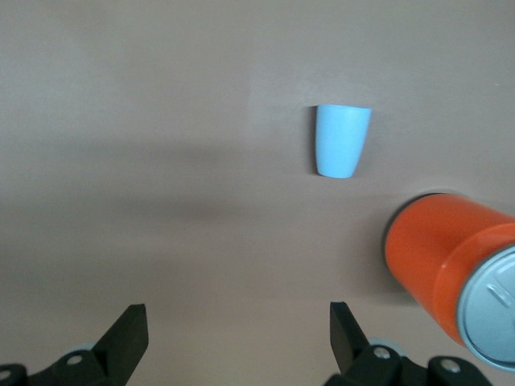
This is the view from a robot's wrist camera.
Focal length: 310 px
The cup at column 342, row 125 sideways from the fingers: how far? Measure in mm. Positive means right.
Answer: 132
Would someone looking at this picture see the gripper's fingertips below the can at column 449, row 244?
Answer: yes
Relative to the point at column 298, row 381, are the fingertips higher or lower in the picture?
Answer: higher
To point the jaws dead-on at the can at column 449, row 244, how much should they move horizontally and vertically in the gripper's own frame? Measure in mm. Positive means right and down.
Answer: 252, 30
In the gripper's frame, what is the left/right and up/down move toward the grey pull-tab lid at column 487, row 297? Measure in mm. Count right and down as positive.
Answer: 269, 78
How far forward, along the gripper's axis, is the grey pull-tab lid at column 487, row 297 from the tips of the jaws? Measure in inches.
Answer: 6.8
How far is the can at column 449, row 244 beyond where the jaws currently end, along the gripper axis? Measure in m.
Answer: 0.221
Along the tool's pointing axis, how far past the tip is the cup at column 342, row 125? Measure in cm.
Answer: 29.4
